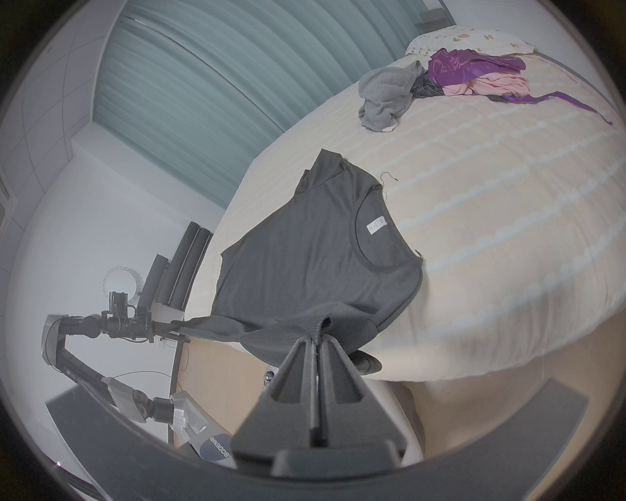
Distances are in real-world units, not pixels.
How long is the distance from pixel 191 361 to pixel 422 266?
234.5 cm

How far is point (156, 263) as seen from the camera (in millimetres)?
1610

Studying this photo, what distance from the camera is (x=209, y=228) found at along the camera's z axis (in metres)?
2.348

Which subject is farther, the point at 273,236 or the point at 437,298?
the point at 273,236

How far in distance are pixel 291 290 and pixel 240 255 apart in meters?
0.320

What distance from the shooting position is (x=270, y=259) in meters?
0.411

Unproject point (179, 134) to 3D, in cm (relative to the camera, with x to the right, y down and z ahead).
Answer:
(-161.0, -139.8, 144.0)

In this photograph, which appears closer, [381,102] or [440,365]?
[440,365]

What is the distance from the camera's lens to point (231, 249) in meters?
0.612

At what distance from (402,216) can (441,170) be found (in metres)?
0.110

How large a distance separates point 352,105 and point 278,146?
59.8 centimetres

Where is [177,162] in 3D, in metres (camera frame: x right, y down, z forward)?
(-1.852, -1.208, 1.765)

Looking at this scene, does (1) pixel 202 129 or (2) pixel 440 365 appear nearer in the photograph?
(2) pixel 440 365

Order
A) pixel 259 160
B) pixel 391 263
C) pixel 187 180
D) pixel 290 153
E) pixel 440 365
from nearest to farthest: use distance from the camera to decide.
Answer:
pixel 440 365 → pixel 391 263 → pixel 290 153 → pixel 259 160 → pixel 187 180

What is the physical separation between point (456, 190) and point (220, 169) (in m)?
2.457

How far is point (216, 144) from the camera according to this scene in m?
1.612

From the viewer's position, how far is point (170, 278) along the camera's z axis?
1.685 metres

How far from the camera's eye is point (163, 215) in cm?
178.2

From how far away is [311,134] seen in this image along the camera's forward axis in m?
0.703

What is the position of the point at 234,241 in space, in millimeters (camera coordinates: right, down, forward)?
(-327, -37, 666)

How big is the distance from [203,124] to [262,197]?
1670 mm

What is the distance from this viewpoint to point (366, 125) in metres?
0.382

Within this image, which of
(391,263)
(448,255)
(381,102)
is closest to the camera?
(448,255)
